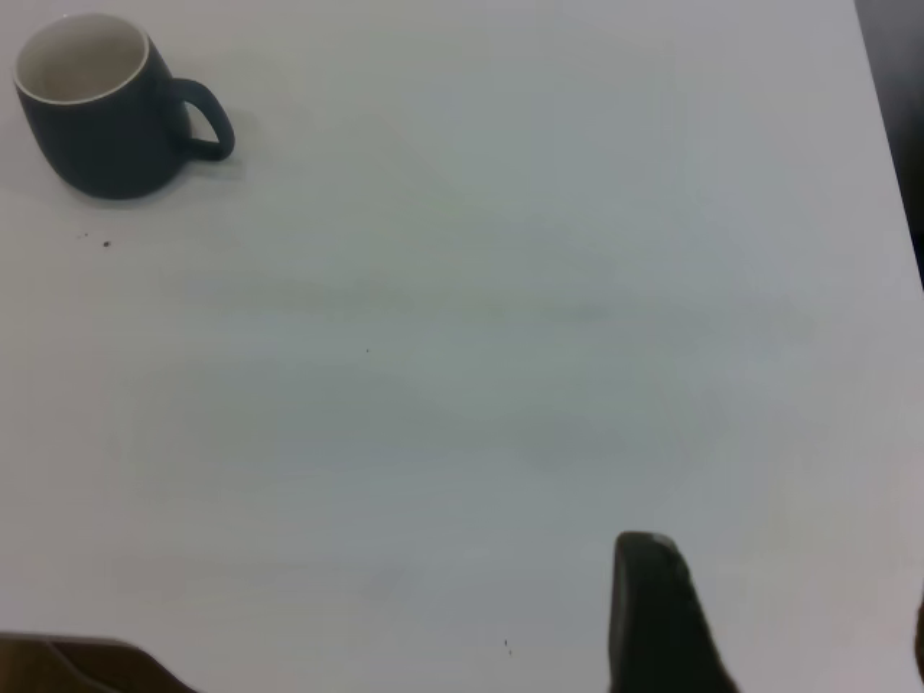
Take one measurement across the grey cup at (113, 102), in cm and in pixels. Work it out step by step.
Physical size ≈ 9.5 cm
Edges: (35, 139), (172, 75)
Size in the image = √((172 − 35)² + (139 − 75)²) = 151 px
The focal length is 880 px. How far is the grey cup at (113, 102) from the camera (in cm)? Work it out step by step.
Distance from the camera = focal length × physical size ÷ size in the image = 880 × 9.5 ÷ 151 = 55.4 cm
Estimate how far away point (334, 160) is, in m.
0.60
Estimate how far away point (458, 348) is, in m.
0.54
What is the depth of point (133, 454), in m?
0.50
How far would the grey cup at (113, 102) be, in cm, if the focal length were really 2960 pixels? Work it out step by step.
Distance from the camera = focal length × physical size ÷ size in the image = 2960 × 9.5 ÷ 151 = 186.2 cm
